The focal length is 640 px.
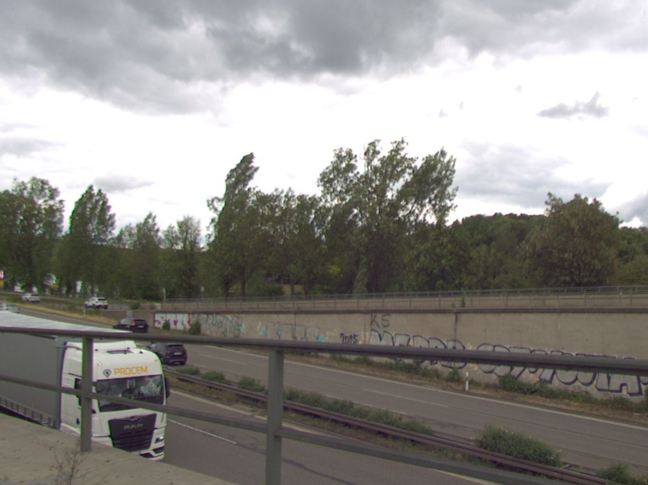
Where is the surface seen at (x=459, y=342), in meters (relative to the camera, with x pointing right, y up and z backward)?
(8.57, -6.17, -39.86)

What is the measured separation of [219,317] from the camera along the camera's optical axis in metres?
60.4

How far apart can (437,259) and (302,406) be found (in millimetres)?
27370

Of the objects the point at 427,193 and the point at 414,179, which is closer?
the point at 414,179

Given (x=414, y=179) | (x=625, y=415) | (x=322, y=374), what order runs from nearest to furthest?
(x=625, y=415) < (x=322, y=374) < (x=414, y=179)

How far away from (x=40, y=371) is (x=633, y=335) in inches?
1076

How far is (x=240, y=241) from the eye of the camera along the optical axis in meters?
68.7

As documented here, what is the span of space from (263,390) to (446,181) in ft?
128

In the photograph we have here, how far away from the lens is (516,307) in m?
44.2

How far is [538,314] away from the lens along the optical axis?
35900mm

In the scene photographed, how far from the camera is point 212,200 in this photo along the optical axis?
75659 millimetres

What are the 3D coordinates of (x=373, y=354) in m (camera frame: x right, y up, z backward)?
(3.54, -7.79, -45.34)

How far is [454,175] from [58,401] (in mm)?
49770

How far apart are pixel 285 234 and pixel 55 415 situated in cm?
4659

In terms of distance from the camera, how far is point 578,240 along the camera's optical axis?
43399mm

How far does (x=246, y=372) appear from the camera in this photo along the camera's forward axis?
1704 inches

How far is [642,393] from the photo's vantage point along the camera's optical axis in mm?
31419

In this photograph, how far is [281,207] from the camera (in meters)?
69.4

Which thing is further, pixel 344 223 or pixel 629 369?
pixel 344 223

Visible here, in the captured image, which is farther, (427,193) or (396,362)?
(427,193)

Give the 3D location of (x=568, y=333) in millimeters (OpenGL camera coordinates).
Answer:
(13605, -4905, -34518)

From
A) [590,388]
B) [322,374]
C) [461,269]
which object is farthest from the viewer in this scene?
[461,269]

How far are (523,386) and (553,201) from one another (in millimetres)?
15893
